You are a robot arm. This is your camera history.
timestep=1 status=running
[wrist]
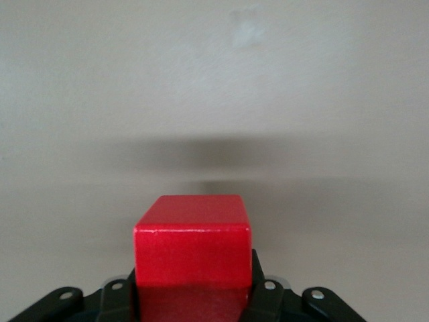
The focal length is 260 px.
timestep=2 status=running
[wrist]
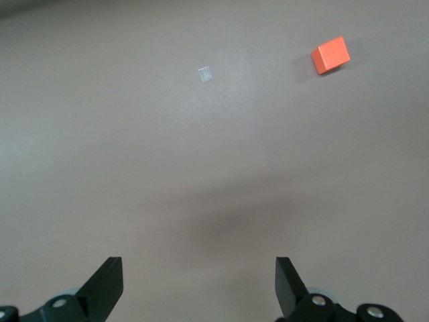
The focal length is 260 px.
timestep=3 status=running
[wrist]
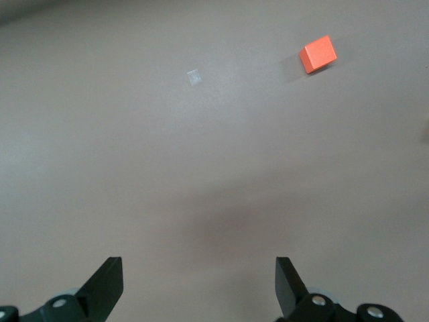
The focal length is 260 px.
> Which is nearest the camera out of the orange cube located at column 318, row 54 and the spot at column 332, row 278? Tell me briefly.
Pretty sure it's the orange cube located at column 318, row 54.
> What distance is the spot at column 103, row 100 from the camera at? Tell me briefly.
Roughly 590 millimeters.
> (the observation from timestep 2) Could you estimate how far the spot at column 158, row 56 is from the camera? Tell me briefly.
It's about 569 millimeters away.
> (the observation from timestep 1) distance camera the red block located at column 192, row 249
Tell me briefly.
108 millimeters or so.
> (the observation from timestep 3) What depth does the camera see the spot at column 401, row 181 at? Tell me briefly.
575 millimeters, roughly.
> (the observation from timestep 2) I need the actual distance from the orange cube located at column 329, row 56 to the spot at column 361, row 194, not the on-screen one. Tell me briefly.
It's about 309 millimeters.
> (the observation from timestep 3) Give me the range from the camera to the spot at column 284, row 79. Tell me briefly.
The depth is 561 millimeters.
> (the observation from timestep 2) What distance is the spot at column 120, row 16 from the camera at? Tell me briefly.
It's 562 millimeters away.
